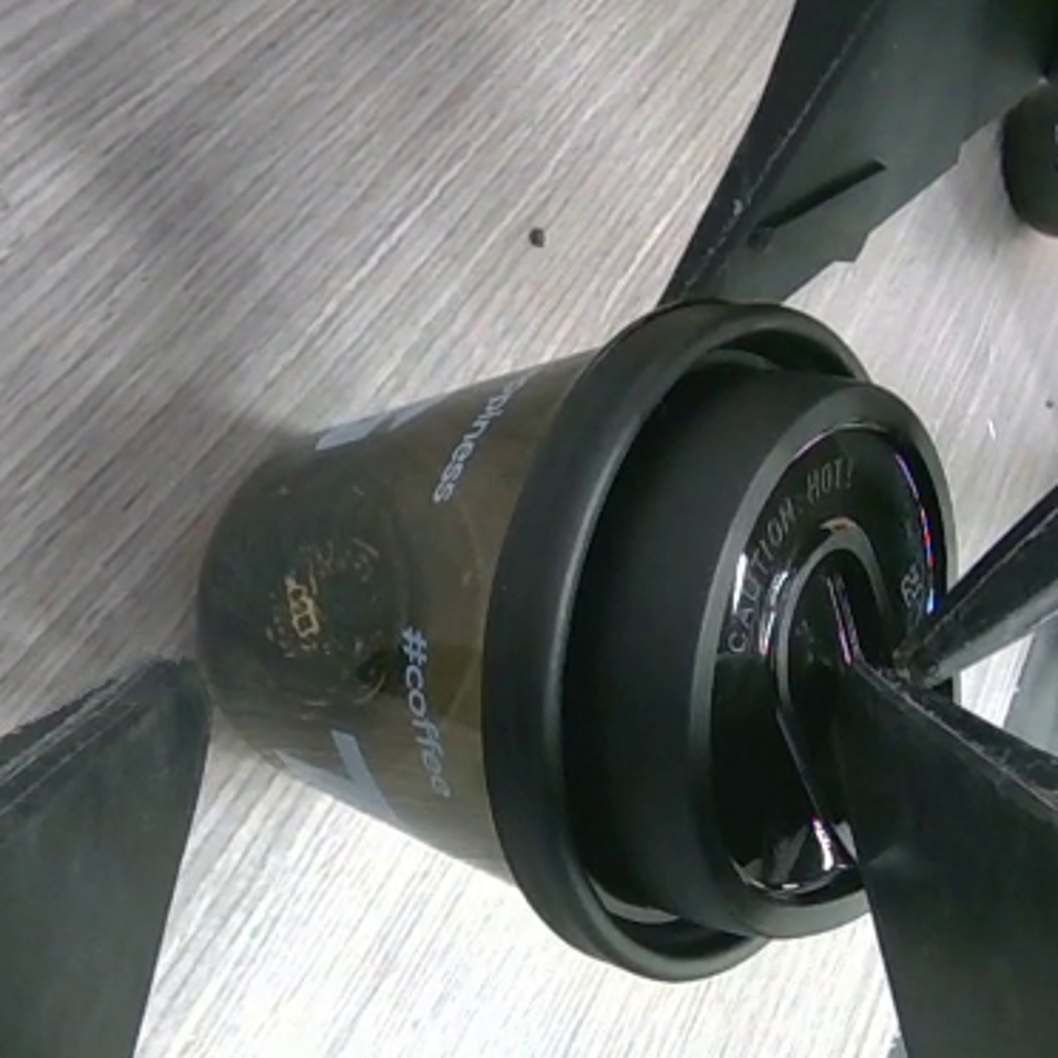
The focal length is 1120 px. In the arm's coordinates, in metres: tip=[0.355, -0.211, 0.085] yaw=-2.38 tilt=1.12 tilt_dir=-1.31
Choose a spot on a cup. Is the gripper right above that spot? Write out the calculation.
Cup: at (533, 610)
Going straight down, the gripper lands at: (515, 683)
Gap right in the image ≈ -0.021 m
Gap up in the image ≈ 0.011 m
Image right, in the arm's axes = (cos(yaw), sin(yaw)) = (cos(-2.38), sin(-2.38)) = (-0.724, -0.690)
Image up, in the arm's axes = (-sin(yaw), cos(yaw)) = (0.690, -0.724)
Move = gap right * image right + gap up * image up = -0.021 * (-0.724, -0.690) + 0.011 * (0.690, -0.724) = (0.023, 0.007) m
Goal = tip + move = (0.355, -0.211) + (0.023, 0.007) = (0.378, -0.204) m
Length of the move = sqrt(0.023^2 + 0.007^2) = 0.024 m
Lined up (within 0.02 m)? 0.024 >= 0.02, so no
